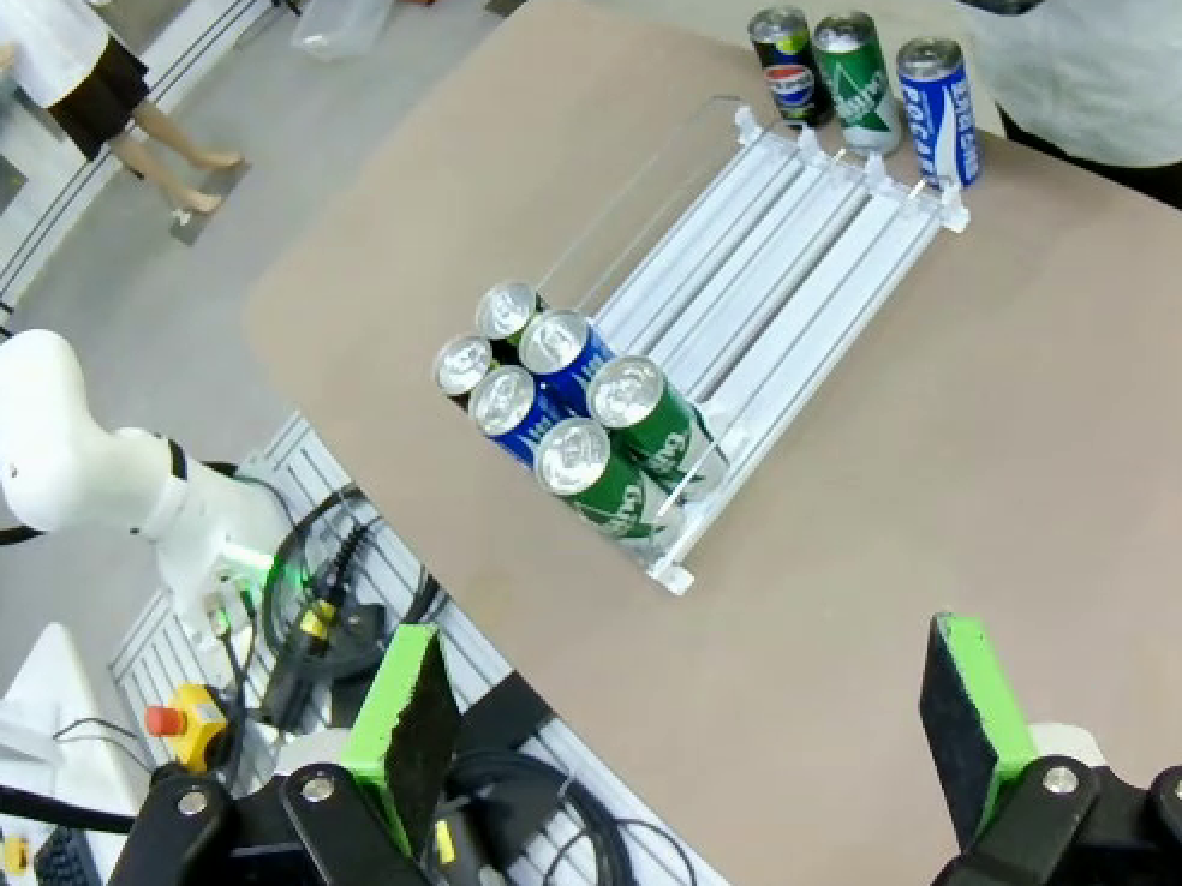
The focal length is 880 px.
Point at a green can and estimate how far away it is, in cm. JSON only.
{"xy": [580, 469], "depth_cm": 52.6}
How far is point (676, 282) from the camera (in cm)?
75.4
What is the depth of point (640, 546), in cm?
60.8
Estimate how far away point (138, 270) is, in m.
2.906
